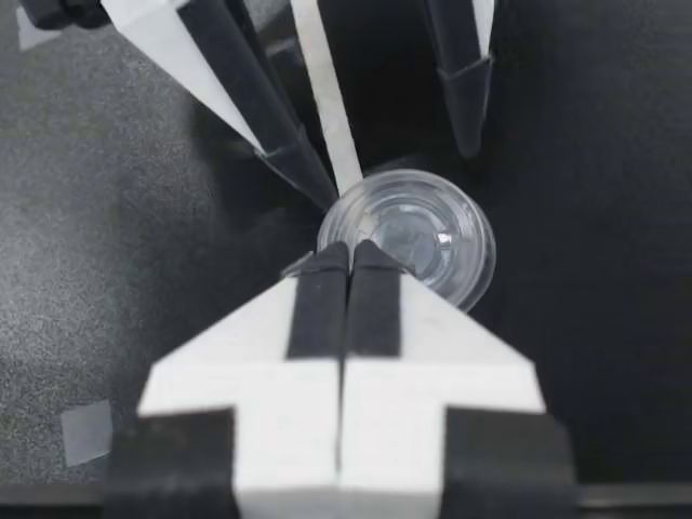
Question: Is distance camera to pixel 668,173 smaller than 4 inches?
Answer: No

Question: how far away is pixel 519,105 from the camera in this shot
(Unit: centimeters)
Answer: 22.0 centimeters

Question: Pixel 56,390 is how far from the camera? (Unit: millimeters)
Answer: 237 millimeters

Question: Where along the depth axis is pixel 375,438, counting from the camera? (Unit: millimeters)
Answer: 64 millimeters

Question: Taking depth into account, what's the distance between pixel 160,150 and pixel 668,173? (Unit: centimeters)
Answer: 17.0 centimeters

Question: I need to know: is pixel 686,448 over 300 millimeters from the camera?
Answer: No

